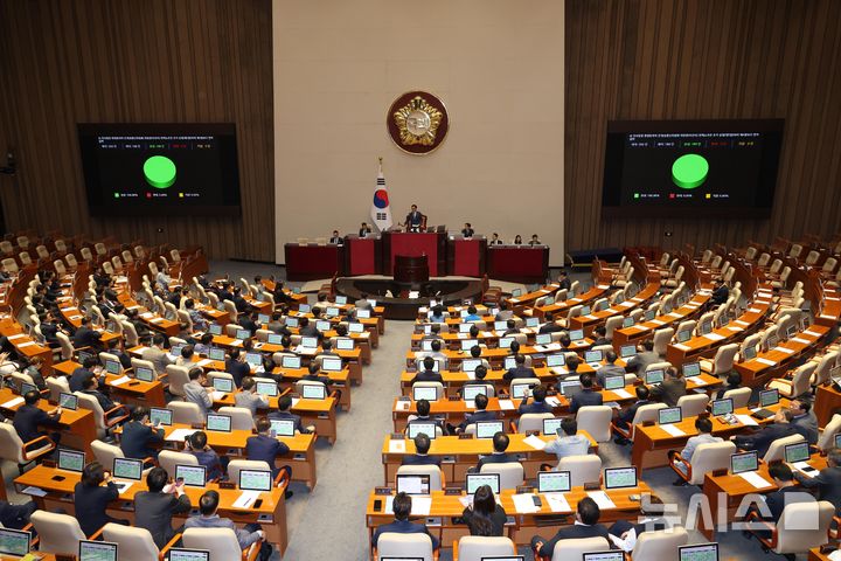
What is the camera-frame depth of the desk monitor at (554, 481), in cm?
673.8
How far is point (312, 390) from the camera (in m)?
9.43
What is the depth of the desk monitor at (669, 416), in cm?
835.9
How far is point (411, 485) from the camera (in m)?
6.74
